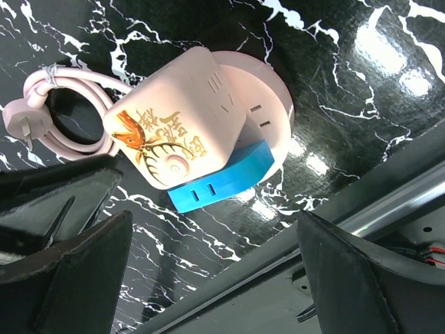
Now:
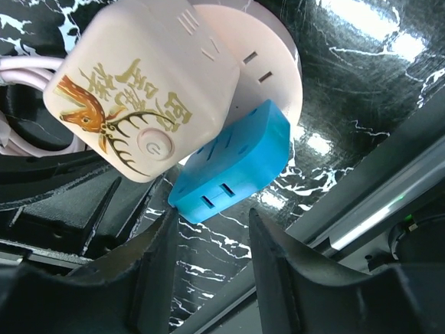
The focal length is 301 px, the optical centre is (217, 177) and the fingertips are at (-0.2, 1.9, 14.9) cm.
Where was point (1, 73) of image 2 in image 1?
[56, 79]
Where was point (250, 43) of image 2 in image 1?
[257, 99]
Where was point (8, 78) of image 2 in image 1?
[61, 83]
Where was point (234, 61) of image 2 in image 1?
[243, 110]
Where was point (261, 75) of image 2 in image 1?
[262, 122]
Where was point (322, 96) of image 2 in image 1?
[309, 139]
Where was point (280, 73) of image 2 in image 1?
[276, 123]
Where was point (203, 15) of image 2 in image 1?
[225, 73]
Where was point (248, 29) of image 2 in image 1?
[257, 89]
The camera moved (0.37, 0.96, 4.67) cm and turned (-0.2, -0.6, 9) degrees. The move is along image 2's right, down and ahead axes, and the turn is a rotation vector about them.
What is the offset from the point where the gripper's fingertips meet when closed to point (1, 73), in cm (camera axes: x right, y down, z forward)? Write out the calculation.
Same point in image 1: (56, 79)
Lens distortion: small
With the camera's turn undone = (56, 79) rotated by (0.2, 0.6, -9) degrees = (47, 104)
Parallax in x = 47 - 1 = 46 px
Pixels from centre = 47 - 217 = -170 px
Depth = (focal length * move right - pixels from centre * move ahead) / parallax = (301 * 0.37 - (-170) * 4.67) / 46 = (111.37 - (-793.9)) / 46 = 905.27 / 46 = 19.7 cm
Right of the camera ~ -14.4 cm
Down from the camera ~ -6.9 cm
Offset = (right, down, depth) - fingertips = (-14.4, -6.9, 19.7) - (-0.2, 1.9, 14.9) = (-14.2, -8.8, 4.8) cm
If I closed now, would that point be between the fingertips? no
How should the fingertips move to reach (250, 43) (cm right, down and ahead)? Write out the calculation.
Same point in image 1: (257, 99)
Lens distortion: small
With the camera's turn undone = (257, 99) rotated by (0.2, 0.6, -9) degrees = (247, 92)
Parallax in y = 92 - 43 = 49 px
Pixels from centre = 92 - 177 = -85 px
Depth = (focal length * move down - pixels from centre * move ahead) / parallax = (301 * 0.96 - (-85) * 4.67) / 49 = (288.96 - (-396.95)) / 49 = 685.91 / 49 = 14.0 cm
Right of the camera = (x - centre x) * depth / focal length = (250 - 217) * 14.0 / 301 = 1.5 cm
Down from the camera = (y - centre y) * depth / focal length = (43 - 177) * 14.0 / 301 = -6.2 cm
Offset = (right, down, depth) - fingertips = (1.5, -6.2, 14.0) - (-0.2, 1.9, 14.9) = (1.7, -8.1, -0.9) cm
If I closed now, would that point be between the fingertips? no
